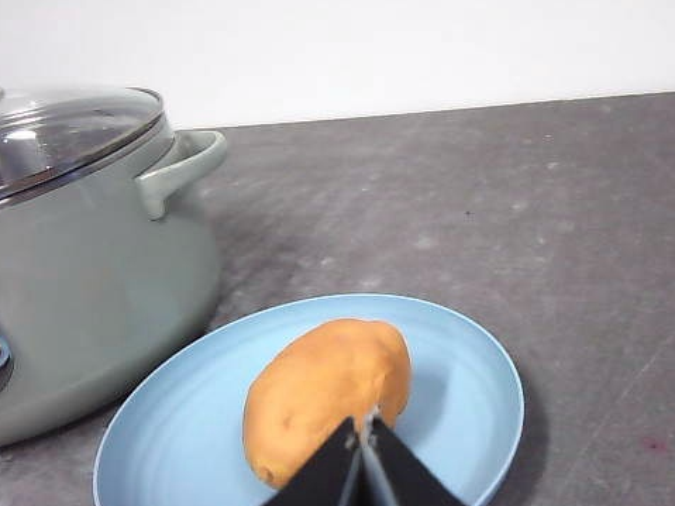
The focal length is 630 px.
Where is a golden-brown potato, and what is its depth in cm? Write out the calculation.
Location: (324, 399)
Edge pixels: (242, 438), (407, 345)
Span in pixels = √((407 − 242)² + (438 − 345)²) = 189 px
Physical span ≈ 8.5 cm
Distance = focal length × physical span ÷ span in pixels = 630 × 8.5 ÷ 189 = 28.3 cm
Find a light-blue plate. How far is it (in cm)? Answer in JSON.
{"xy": [464, 384], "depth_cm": 32.4}
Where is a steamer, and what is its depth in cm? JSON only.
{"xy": [57, 299], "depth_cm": 31.1}
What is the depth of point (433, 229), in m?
0.501
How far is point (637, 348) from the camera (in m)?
0.335
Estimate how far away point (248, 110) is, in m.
0.856
